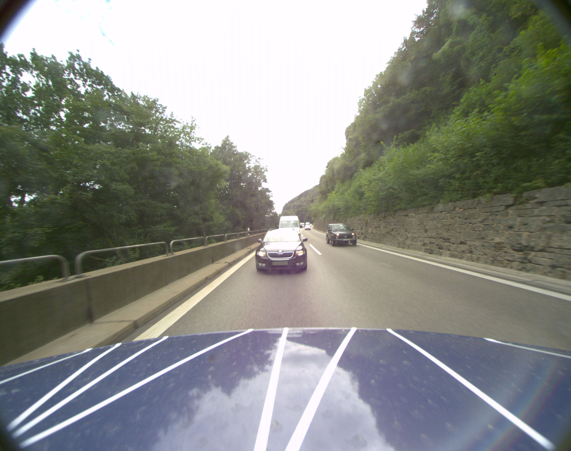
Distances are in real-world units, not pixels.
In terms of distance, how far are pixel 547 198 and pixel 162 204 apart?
57.1ft

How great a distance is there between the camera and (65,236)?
9268 mm

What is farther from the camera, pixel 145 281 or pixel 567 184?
pixel 567 184

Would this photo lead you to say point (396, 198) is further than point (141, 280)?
Yes

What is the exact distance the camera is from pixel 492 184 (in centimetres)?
684

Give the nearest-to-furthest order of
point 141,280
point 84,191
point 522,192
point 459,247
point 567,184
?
point 141,280, point 567,184, point 522,192, point 459,247, point 84,191

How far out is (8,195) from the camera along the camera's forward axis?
6775 millimetres

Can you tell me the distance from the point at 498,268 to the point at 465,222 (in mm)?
2103

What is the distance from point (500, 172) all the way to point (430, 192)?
10.4 ft

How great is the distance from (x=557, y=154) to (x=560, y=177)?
58 centimetres

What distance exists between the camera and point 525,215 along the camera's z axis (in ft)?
18.4

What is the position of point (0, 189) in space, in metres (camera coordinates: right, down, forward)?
(-9.48, -1.28, 6.65)

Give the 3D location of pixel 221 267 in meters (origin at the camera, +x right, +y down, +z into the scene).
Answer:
(-2.58, 1.58, 7.90)

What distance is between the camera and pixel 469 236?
716 cm

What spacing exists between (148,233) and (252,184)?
22.9 m

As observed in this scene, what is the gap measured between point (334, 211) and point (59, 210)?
28689mm

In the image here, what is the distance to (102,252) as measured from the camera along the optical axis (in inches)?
371

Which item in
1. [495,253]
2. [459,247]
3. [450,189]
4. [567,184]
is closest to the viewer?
[567,184]

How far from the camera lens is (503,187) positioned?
20.2 ft

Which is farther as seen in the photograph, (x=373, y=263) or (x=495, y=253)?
(x=373, y=263)

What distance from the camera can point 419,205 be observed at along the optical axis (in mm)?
10477

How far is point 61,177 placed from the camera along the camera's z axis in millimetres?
7701

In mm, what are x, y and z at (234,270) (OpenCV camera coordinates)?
(-2036, 1678, 7896)
